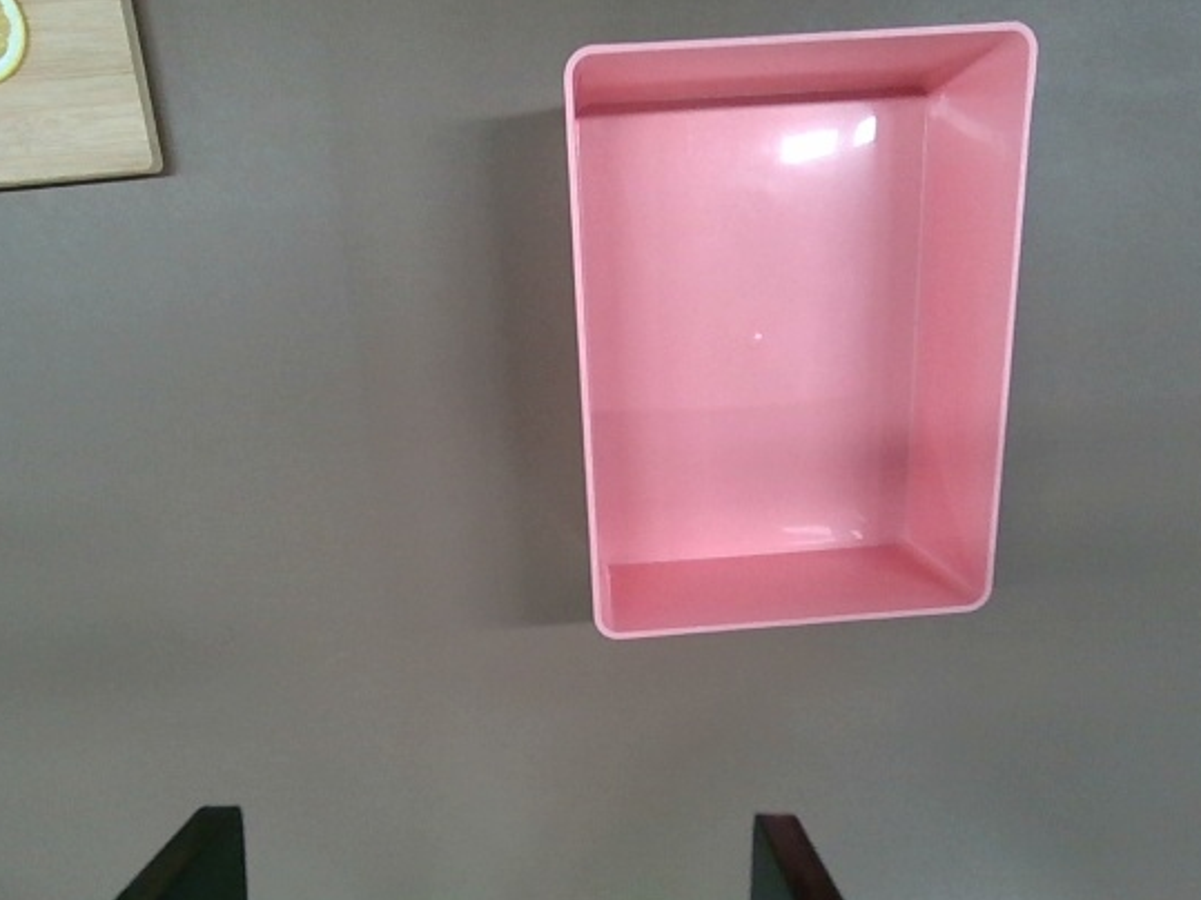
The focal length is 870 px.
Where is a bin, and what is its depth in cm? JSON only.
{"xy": [805, 333], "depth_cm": 57.0}
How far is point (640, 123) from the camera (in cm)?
52.9
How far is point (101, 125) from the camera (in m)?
0.50
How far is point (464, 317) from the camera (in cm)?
55.8
